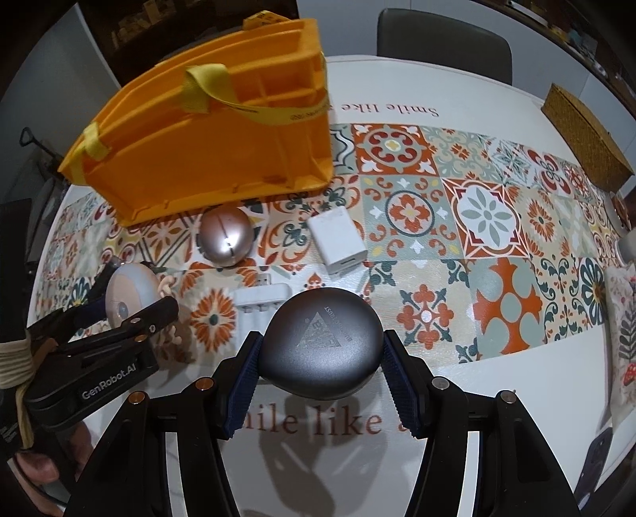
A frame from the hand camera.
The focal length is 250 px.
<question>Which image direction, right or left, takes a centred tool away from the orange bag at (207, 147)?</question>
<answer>right</answer>
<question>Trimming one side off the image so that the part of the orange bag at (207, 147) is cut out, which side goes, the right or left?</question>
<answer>left</answer>
